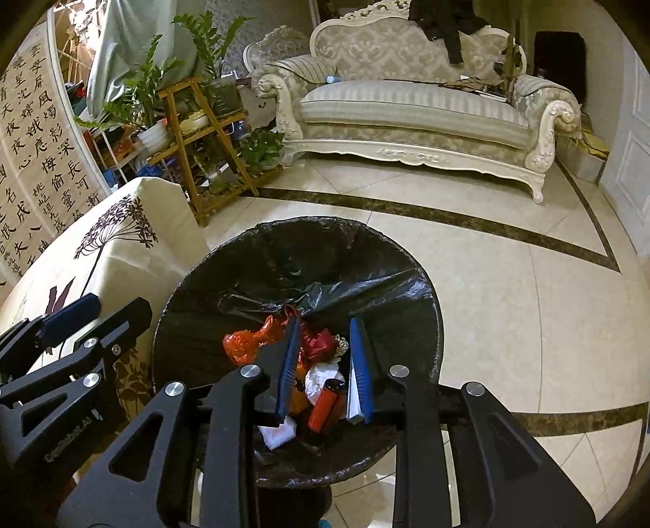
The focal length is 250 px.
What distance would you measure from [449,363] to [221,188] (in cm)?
138.6

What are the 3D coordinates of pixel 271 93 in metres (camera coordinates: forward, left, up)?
(1.225, 0.323, 1.004)

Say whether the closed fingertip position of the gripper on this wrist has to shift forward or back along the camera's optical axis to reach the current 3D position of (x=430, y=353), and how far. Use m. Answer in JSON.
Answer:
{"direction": "forward", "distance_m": 0.030}

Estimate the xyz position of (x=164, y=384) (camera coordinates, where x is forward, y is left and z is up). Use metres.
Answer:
(0.175, 0.148, -0.112)

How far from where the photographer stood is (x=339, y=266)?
29.8 cm

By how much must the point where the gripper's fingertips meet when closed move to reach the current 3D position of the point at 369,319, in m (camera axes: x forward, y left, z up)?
(0.099, -0.040, -0.017)

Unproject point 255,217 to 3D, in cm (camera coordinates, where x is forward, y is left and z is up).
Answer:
(124.1, 36.2, 23.0)

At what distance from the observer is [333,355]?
0.761ft

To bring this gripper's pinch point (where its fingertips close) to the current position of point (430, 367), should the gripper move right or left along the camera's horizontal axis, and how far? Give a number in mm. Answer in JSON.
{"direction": "right", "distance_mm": 70}

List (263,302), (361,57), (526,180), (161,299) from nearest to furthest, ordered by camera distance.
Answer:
(161,299), (263,302), (526,180), (361,57)

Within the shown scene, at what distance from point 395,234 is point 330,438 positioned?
0.925 metres

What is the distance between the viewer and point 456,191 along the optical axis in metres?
1.165

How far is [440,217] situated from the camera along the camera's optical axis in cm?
105.7

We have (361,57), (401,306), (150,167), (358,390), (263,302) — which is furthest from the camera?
(361,57)

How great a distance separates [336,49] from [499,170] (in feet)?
4.640

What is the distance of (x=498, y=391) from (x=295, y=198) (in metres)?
1.239

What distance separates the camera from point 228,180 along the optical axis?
4.338ft

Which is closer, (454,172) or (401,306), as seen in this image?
(401,306)

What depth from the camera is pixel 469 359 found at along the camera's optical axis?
62.6cm

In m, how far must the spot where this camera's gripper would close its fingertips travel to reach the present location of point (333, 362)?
0.118

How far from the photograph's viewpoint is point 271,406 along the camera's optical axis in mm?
64

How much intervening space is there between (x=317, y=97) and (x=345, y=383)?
4.547ft

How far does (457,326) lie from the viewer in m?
0.706

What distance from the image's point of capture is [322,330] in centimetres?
24.8

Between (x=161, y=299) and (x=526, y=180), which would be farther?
(x=526, y=180)

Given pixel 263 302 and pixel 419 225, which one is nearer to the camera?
pixel 263 302

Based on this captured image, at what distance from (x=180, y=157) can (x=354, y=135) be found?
36.22 inches
